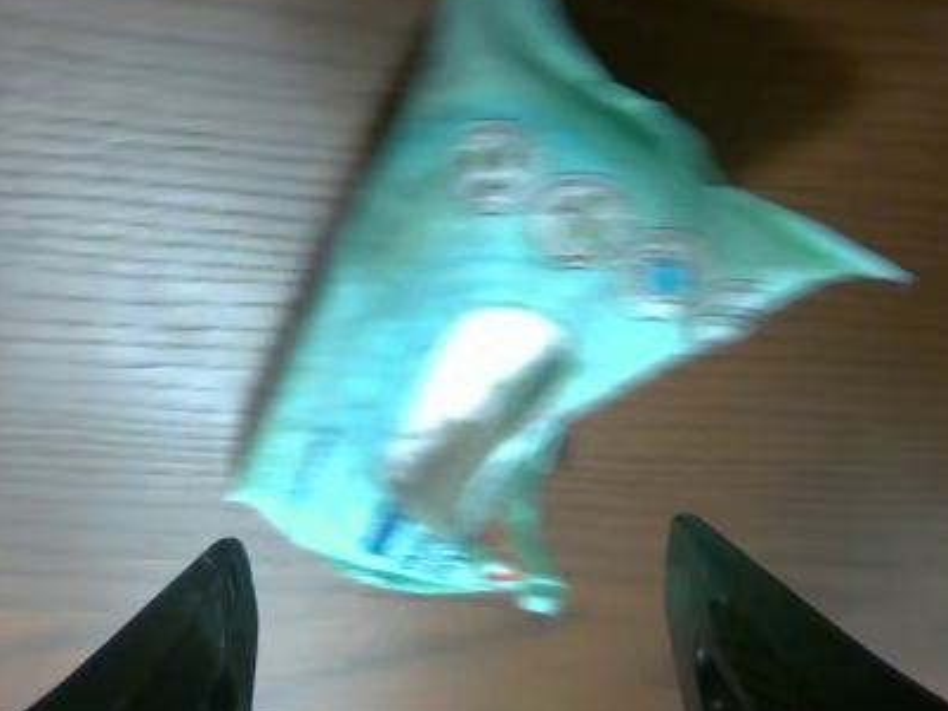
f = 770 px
Along where the gripper points, the separation between its tips and the green packet located at (554, 258) is 0.035 m.
The green packet located at (554, 258) is positioned to the gripper's right.
From the hand camera's perspective, the green packet located at (554, 258) is offset from the gripper centerline by 0.031 m up.
